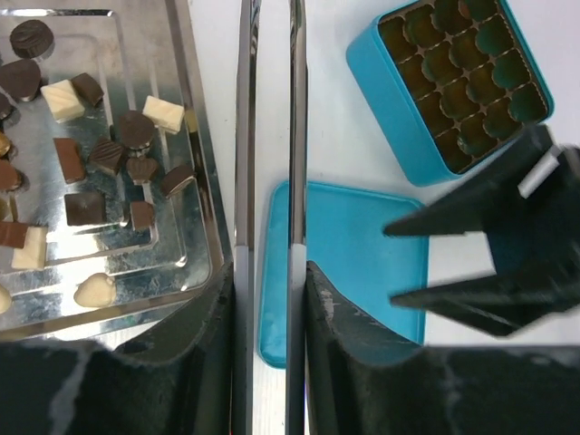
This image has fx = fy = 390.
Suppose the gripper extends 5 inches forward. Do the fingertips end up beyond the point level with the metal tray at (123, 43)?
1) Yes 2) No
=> 2)
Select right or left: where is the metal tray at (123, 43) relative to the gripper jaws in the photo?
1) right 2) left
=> 2)
